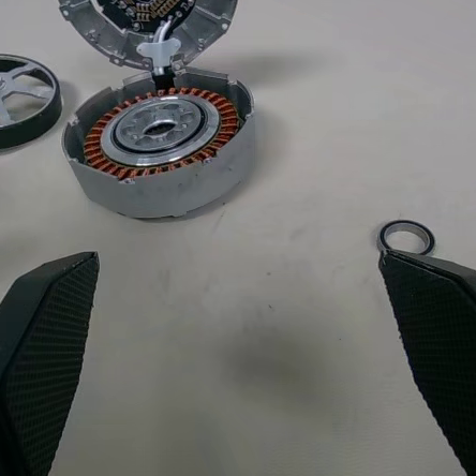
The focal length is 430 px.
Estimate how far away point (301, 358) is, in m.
0.141
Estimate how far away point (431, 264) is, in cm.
8.4
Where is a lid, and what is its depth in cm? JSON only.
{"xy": [117, 3], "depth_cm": 21.8}
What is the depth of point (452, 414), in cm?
7.5
